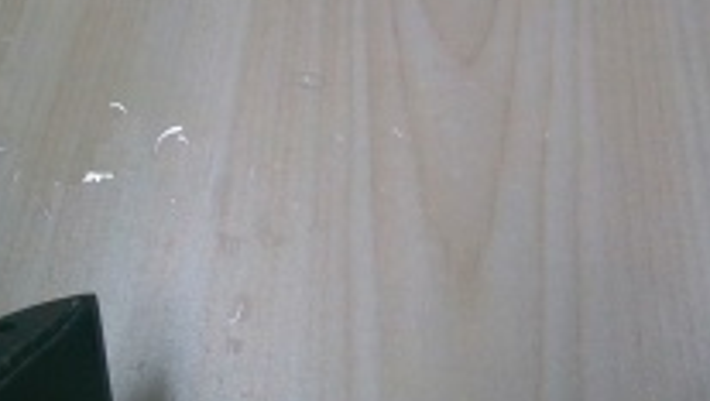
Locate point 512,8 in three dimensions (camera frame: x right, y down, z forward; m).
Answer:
(0.028, -0.034, 0.135)

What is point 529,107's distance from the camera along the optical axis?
0.12 meters

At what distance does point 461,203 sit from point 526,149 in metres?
0.01

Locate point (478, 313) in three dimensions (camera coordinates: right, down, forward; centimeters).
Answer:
(1.8, 1.6, 10.4)

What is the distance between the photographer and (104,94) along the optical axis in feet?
0.42

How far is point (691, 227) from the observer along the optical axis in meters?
0.11

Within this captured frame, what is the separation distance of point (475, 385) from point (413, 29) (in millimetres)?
65

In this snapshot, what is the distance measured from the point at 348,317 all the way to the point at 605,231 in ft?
0.13

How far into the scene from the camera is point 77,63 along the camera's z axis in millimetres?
132

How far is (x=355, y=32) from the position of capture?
133 mm

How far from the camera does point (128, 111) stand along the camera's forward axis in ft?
0.41

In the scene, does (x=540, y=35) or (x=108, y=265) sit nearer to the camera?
(x=108, y=265)

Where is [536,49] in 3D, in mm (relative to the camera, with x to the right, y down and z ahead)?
(32, -26, 130)

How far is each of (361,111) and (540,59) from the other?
1.27 inches

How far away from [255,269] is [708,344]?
6.5 cm

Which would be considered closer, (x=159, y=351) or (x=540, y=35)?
(x=159, y=351)

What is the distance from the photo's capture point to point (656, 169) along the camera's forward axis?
116mm

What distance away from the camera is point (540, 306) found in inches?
4.09

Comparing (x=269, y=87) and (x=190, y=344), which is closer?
(x=190, y=344)

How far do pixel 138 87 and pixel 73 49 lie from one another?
0.049 ft

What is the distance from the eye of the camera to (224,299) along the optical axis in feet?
0.35
